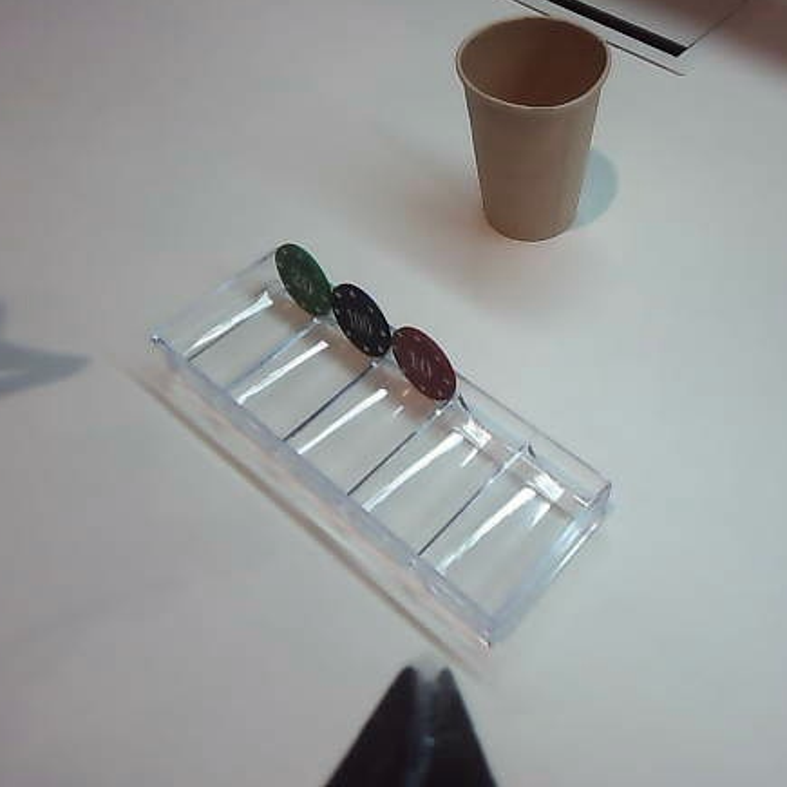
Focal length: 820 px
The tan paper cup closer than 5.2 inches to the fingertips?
no

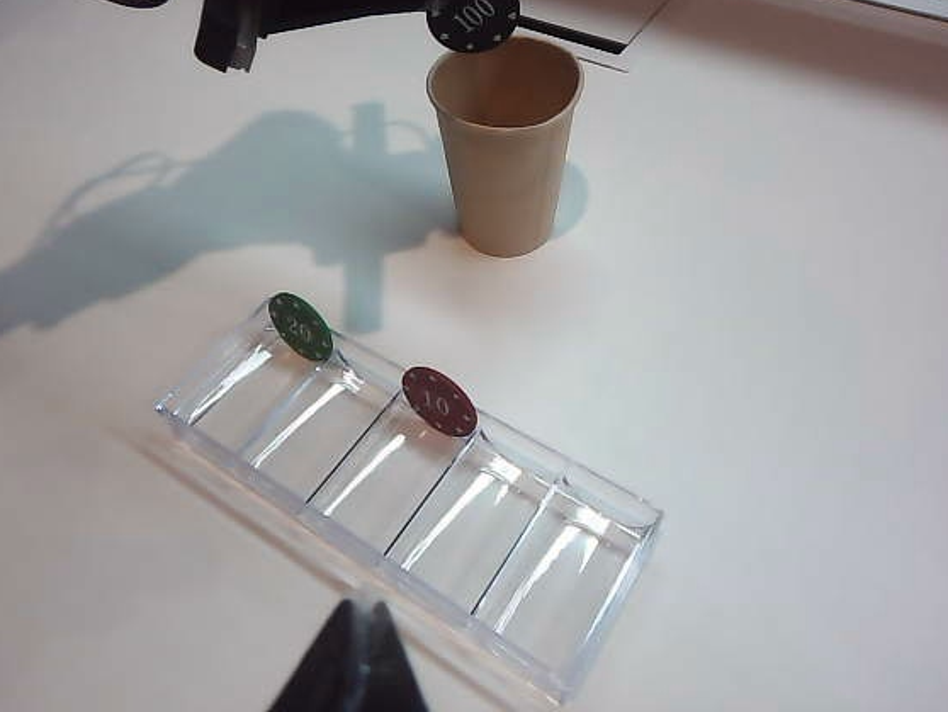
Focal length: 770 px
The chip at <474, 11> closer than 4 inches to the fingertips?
no

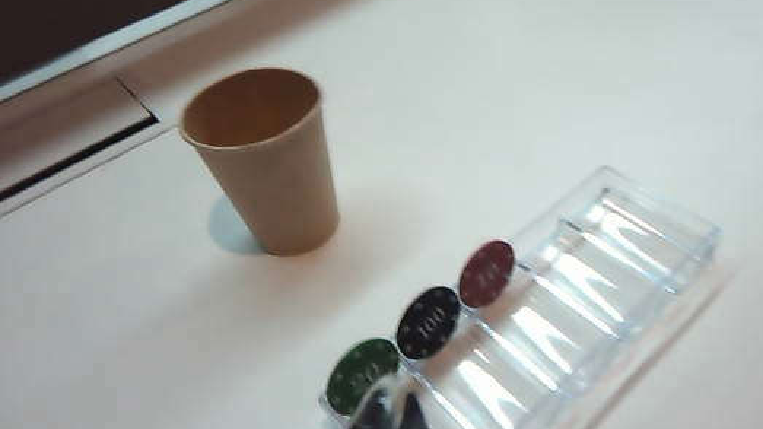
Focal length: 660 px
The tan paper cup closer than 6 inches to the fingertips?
no

